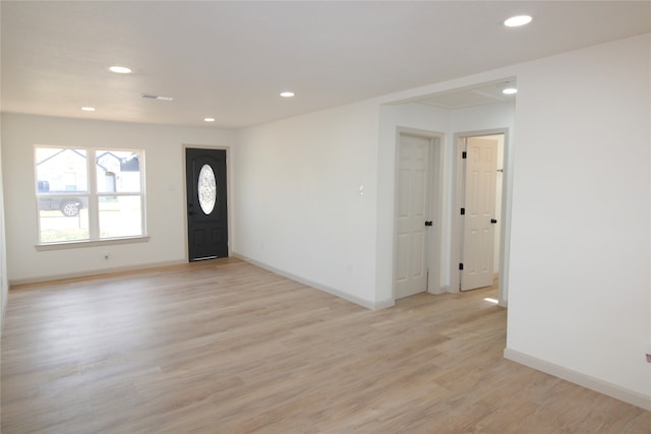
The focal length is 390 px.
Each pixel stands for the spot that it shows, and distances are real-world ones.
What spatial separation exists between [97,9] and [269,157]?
443 centimetres

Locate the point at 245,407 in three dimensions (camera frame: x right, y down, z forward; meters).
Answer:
(-0.55, 1.31, 2.70)

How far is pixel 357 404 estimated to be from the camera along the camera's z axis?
2.74 metres

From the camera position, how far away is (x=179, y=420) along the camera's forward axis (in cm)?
254

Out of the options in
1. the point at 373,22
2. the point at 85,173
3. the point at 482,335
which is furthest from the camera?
the point at 85,173

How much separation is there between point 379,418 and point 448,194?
3.50 metres

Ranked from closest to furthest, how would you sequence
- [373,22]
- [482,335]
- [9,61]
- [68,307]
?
[373,22] < [9,61] < [482,335] < [68,307]

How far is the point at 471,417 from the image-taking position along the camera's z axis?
2596mm

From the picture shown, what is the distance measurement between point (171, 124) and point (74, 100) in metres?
2.16

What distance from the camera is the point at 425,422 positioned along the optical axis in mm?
2539

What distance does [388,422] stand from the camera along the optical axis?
8.31 feet

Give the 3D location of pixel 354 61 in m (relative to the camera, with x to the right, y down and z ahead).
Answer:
(0.23, -1.24, 3.12)

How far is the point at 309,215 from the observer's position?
5.66 meters

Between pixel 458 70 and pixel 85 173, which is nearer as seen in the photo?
pixel 458 70

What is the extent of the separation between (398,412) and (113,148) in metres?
6.03

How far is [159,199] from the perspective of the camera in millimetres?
6906

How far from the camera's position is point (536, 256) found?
3.17 m

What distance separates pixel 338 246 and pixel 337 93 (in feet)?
6.45

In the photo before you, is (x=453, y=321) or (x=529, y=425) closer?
(x=529, y=425)

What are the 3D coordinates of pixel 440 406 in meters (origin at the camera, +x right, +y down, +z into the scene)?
(0.80, 1.31, 2.72)

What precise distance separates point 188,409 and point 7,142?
5204 mm

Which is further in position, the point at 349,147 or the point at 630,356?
the point at 349,147

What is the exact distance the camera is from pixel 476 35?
8.34 feet
